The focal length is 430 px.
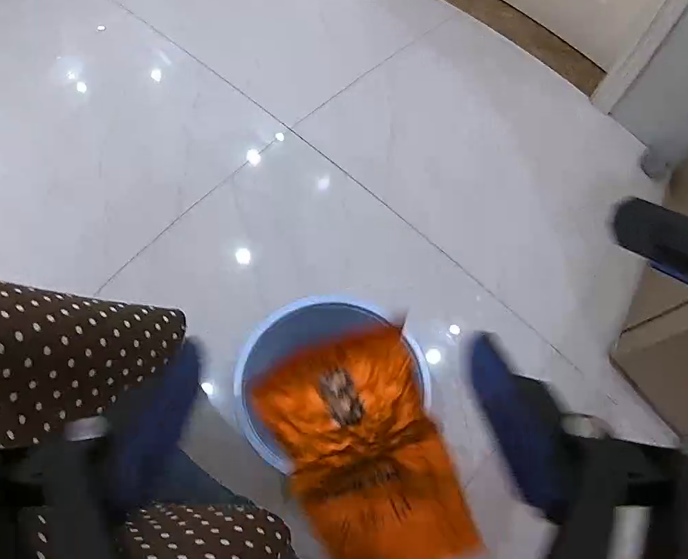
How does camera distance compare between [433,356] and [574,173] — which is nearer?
[433,356]

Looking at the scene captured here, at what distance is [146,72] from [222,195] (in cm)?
50.0

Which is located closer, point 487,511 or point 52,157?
point 487,511

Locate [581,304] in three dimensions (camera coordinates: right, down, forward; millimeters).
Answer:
(558, 71, 896)

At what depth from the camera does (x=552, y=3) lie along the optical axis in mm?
1180

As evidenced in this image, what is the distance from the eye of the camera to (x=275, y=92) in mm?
1016

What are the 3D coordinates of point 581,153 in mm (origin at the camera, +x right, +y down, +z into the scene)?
(692, -346, 1063)

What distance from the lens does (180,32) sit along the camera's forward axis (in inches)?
42.42

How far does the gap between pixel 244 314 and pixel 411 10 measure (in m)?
1.13

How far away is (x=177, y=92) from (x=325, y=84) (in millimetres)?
398

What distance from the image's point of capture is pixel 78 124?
92.8 cm

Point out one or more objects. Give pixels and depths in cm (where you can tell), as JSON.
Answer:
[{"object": "light blue bin", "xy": [261, 357], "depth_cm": 56.1}, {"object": "orange wrapper", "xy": [372, 454]}]

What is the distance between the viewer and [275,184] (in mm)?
918

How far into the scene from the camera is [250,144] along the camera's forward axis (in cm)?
94.9

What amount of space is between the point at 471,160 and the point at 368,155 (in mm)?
263

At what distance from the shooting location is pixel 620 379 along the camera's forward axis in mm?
838

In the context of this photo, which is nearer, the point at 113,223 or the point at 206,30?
the point at 113,223

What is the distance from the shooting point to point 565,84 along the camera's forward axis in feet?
3.85
